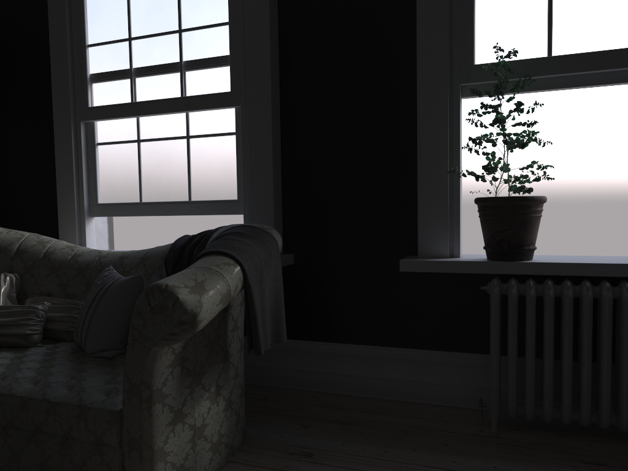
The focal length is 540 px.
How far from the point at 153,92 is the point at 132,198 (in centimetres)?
79

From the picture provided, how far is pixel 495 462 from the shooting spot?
2.56 meters

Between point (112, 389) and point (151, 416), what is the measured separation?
0.36m

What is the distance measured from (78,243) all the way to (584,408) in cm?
357

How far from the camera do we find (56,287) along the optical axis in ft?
11.4

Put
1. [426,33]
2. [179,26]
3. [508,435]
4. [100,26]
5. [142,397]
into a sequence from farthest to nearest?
[100,26]
[179,26]
[426,33]
[508,435]
[142,397]

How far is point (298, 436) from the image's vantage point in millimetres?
2899

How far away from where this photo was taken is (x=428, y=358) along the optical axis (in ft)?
11.0

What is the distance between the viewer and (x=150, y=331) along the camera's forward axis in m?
2.05

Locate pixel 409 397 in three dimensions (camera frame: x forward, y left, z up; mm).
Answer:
(3382, -597, -941)

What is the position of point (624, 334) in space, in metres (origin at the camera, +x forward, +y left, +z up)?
(2.63, -1.50, -0.43)

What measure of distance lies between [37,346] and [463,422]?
2.44 m

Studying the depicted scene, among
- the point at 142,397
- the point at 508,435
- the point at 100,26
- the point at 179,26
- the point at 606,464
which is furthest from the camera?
the point at 100,26

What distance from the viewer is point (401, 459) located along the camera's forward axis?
8.58 feet

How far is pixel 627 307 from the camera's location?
8.57 ft

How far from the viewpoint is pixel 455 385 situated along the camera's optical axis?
3286mm

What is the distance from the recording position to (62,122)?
4118 millimetres

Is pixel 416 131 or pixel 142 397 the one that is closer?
pixel 142 397

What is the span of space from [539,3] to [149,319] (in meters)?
2.58

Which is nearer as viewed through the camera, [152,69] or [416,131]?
[416,131]

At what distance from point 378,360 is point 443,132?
4.80 ft

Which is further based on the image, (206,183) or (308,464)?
(206,183)

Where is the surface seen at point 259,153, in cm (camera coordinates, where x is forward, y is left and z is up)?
(354, 36, 61)
